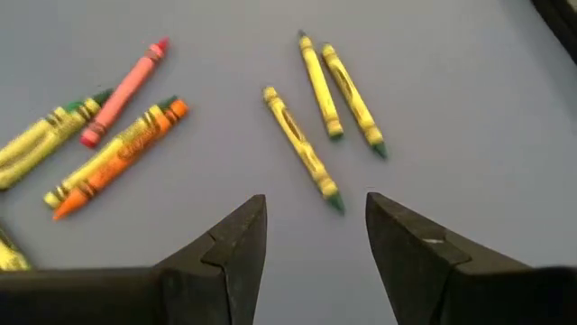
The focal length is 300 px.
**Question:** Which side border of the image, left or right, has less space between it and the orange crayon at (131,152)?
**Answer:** left

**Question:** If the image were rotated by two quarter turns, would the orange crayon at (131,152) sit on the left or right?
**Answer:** right

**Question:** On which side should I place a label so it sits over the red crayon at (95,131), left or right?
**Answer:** left

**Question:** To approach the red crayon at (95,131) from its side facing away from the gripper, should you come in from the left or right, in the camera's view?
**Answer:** left

